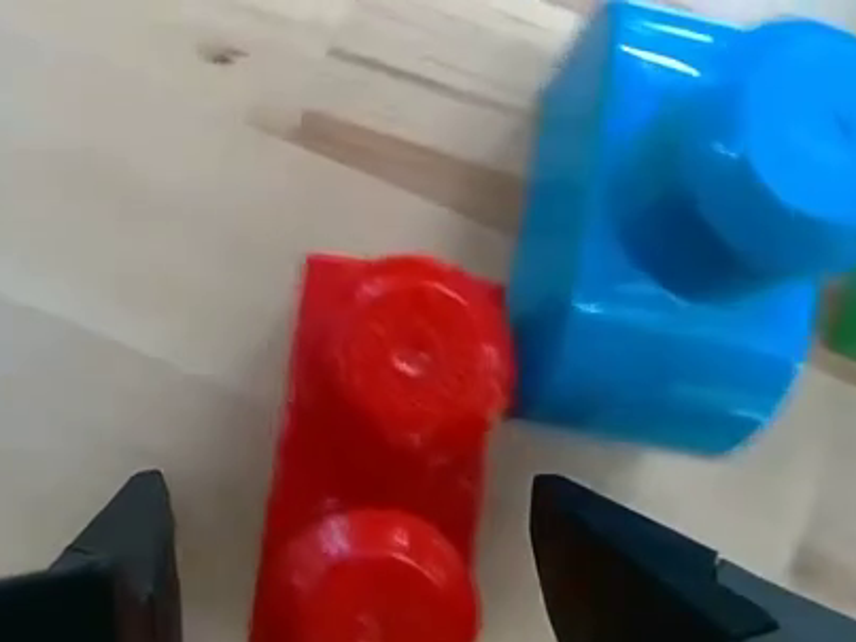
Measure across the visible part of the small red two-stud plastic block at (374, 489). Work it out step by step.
Real size ~ 2.7 cm
Edges: (273, 475), (482, 504)
Apparent size = sqrt((482 - 273)**2 + (504 - 475)**2) = 211 px
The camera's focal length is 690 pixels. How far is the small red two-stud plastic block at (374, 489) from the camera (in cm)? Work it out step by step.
Distance = focal length * real size / apparent size = 690 * 2.7 / 211 = 8.8 cm
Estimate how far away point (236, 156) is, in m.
0.120
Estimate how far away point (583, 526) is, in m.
0.089
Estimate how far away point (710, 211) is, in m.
0.073
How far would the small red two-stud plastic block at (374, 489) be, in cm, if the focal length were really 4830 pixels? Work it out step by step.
Distance = focal length * real size / apparent size = 4830 * 2.7 / 211 = 61.8 cm
